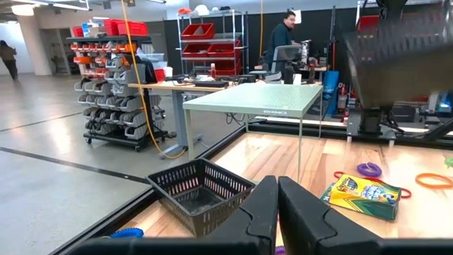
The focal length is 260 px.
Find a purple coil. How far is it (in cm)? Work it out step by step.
Pixel: (369, 169)
Opposite edges: (356, 169), (381, 169)
Apparent size = 381 - 356 = 25 px
Real size: about 5.0 cm
Depth = focal length * real size / apparent size = 260 * 5.0 / 25 = 52.0 cm
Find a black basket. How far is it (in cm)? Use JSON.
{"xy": [202, 190], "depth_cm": 48.0}
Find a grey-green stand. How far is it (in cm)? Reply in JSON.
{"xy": [285, 106], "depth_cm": 44.5}
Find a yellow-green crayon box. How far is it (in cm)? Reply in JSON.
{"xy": [366, 196], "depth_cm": 40.5}
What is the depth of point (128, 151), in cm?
285.4
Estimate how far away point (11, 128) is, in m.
3.563
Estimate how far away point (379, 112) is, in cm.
69.9
